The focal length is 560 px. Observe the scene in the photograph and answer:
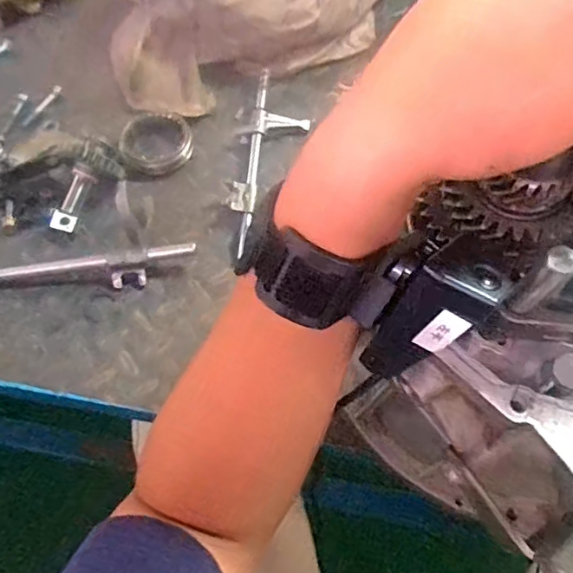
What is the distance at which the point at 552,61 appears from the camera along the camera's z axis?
0.15 m

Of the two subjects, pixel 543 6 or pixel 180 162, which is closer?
pixel 543 6

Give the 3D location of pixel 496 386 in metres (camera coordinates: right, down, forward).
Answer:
(0.101, 0.048, 0.266)

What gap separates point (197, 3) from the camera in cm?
55.3

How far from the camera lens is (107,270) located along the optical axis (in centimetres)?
49.8

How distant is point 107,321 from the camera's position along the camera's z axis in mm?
489

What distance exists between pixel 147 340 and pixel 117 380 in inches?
1.64

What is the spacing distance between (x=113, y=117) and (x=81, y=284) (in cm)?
17.5

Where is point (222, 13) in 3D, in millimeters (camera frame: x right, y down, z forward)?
(-62, -265, 551)

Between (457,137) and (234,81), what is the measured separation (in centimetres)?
44.9

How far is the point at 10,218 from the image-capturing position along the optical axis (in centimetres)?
51.9

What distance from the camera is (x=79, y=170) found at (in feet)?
1.68

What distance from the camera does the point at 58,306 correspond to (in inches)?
19.39

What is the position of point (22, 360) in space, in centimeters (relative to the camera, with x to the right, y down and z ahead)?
(-21.9, 6.1, 47.3)

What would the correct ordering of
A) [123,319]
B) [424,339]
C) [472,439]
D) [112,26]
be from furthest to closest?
[112,26]
[123,319]
[472,439]
[424,339]

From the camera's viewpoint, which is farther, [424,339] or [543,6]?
[424,339]

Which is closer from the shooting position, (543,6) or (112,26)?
(543,6)

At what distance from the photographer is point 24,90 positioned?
587 mm

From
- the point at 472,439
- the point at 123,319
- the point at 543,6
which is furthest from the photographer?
the point at 123,319

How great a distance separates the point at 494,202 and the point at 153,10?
0.46 metres

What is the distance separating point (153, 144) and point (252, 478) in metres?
0.37

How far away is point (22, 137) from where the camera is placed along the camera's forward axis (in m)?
0.56

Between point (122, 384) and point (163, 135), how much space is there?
24.9 cm
